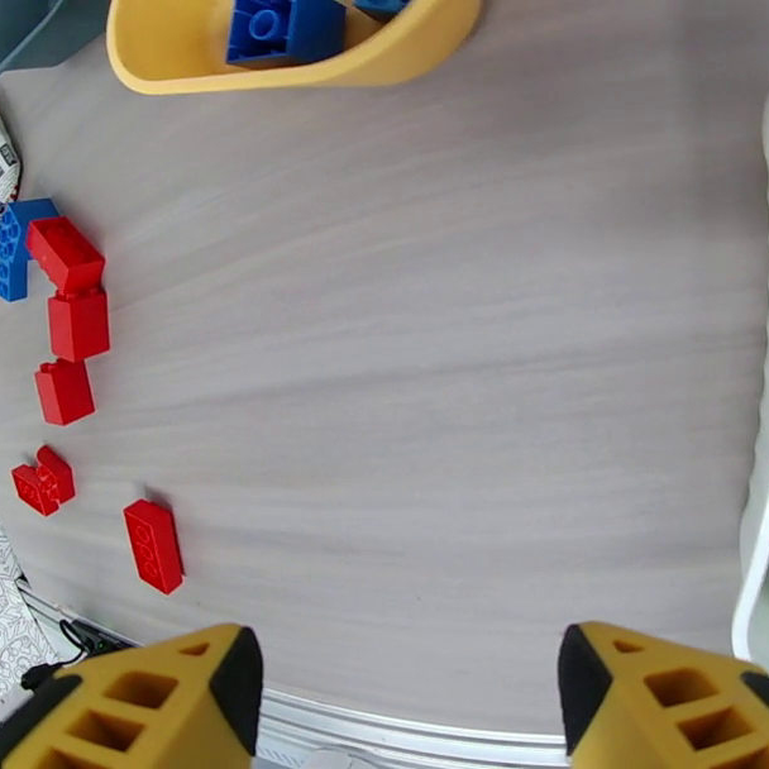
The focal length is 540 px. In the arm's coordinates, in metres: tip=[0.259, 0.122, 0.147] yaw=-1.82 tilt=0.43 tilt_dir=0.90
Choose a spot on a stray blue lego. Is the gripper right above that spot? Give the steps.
Stray blue lego: pixel (15, 248)
Spot straight below the gripper: (557, 416)
Gap right in the picture ≈ -0.376 m
Gap up in the picture ≈ 0.087 m
Picture right, in the arm's axes = (cos(yaw), sin(yaw)) = (cos(-1.82), sin(-1.82)) = (-0.247, -0.969)
Picture up, in the arm's axes = (-sin(yaw), cos(yaw)) = (0.969, -0.247)
Move = gap right × picture right + gap up × picture up = -0.376 × (-0.247, -0.969) + 0.087 × (0.969, -0.247) = (0.177, 0.343) m
Target = tip + move = (0.259, 0.122) + (0.177, 0.343) = (0.436, 0.465) m
Distance to move = √(0.177² + 0.343²) = 0.386 m
Lined up (within 0.02 m)? 0.386 ≥ 0.02, so no
